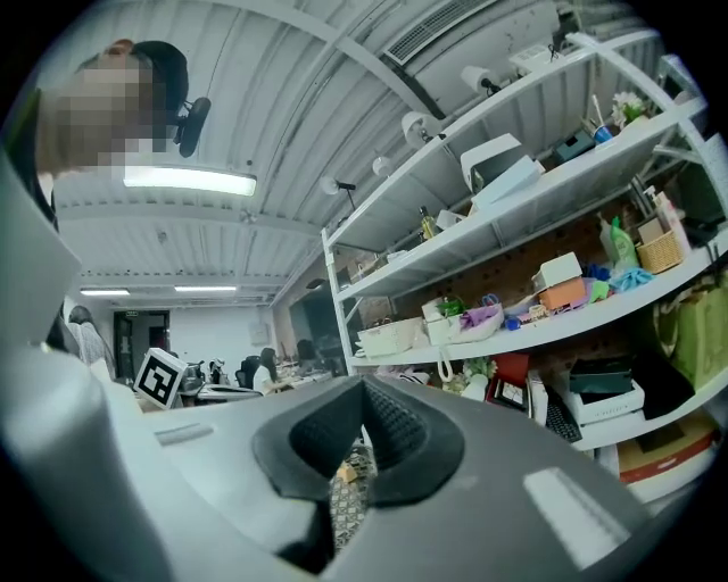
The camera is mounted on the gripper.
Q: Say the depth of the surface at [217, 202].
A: about 1512 mm
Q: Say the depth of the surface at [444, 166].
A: about 713 mm
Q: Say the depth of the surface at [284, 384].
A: about 1823 mm
